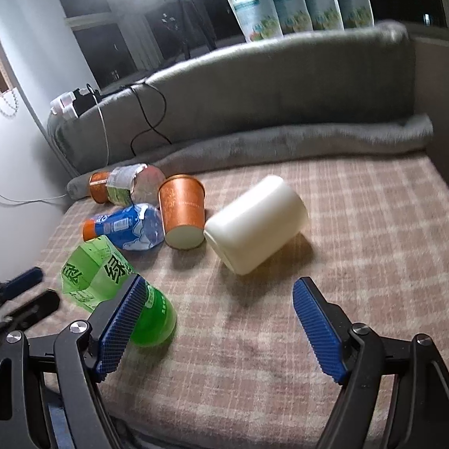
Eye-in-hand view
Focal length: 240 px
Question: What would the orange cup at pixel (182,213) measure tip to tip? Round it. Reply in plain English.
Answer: Measured along its longest side, the orange cup at pixel (182,213) is about 10 cm.

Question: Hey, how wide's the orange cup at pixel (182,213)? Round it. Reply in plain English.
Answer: The orange cup at pixel (182,213) has a width of 6 cm.

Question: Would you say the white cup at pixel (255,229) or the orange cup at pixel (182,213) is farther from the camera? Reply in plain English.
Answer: Between the orange cup at pixel (182,213) and the white cup at pixel (255,229), the one that lies farther from the camera is the orange cup.

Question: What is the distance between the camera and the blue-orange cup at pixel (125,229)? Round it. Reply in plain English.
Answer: Seen from the camera, the blue-orange cup at pixel (125,229) lies at a depth of 31 cm.

